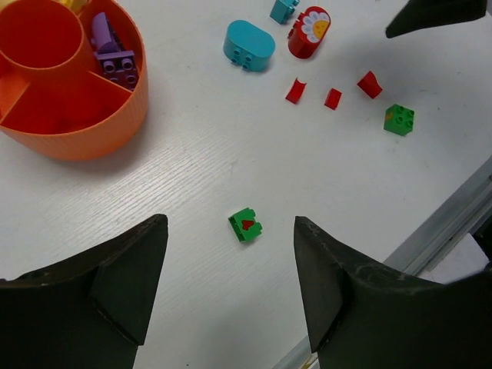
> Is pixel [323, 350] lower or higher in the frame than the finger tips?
lower
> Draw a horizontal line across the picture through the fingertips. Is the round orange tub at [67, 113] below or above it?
above
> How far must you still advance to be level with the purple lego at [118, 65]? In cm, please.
approximately 17.7 cm
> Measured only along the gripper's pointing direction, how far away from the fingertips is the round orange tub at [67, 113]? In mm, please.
approximately 155 mm
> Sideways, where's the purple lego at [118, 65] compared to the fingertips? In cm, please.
10.7 cm left
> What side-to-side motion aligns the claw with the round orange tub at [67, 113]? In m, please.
0.163 m left
